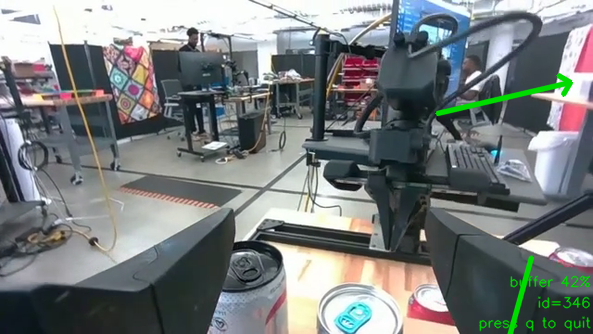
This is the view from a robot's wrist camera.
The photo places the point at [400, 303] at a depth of 0.6 meters.
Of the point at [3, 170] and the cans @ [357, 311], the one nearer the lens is the cans @ [357, 311].
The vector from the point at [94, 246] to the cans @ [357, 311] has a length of 2.7 meters.
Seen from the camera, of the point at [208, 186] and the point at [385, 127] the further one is the point at [208, 186].
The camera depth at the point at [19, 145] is 2.6 meters.
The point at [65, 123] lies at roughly 3.4 meters from the camera.
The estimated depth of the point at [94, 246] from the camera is 2.3 meters.
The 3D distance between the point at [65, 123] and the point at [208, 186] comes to 1.8 meters.
